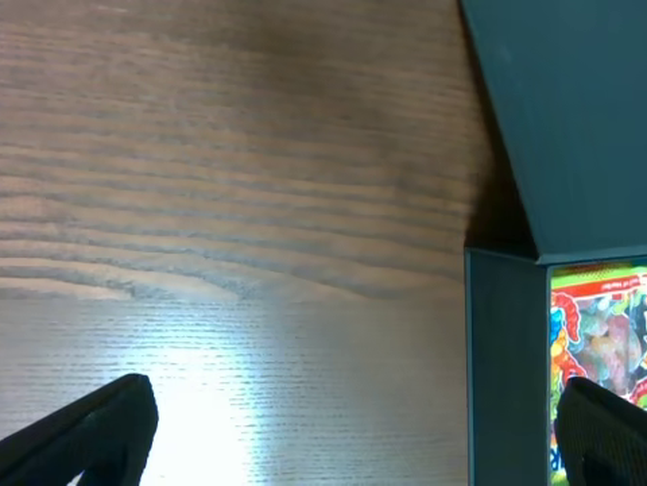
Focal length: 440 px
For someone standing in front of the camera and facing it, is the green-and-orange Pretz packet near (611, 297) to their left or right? Left
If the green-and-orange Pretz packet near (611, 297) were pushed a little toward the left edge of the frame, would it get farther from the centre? No
